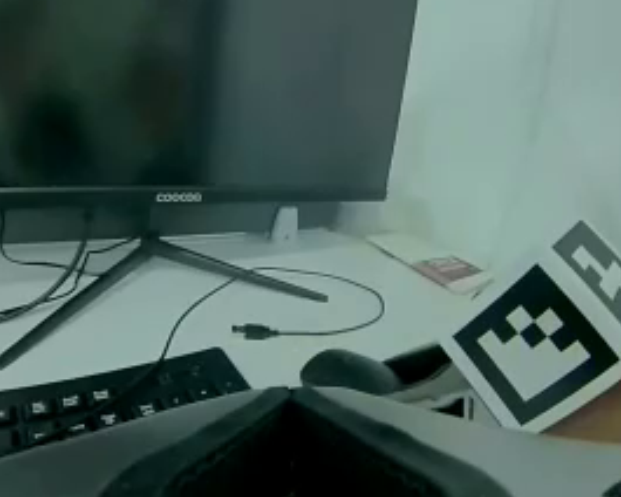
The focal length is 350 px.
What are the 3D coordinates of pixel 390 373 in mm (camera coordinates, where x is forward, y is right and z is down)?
(267, 62, 97)

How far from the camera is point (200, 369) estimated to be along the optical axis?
24.5 cm

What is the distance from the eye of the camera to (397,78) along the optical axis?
433mm

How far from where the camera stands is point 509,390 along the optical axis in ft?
0.46

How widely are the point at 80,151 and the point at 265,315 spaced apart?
23.3 cm

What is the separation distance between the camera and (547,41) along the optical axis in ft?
1.63

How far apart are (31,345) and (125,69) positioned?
0.23m

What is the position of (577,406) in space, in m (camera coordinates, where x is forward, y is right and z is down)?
(0.123, 0.110, 0.066)

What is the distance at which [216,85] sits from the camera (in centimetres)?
28.8

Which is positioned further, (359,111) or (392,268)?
(392,268)

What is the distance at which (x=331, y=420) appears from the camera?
8.6cm

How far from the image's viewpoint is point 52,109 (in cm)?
21.0

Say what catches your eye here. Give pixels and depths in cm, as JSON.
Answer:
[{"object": "mouse", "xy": [345, 369], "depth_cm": 26.4}]

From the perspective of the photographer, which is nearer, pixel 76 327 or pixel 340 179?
pixel 76 327

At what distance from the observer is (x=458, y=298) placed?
495 millimetres

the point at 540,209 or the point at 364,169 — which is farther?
the point at 540,209

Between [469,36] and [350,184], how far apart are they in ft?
1.49

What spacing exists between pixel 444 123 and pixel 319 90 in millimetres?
411
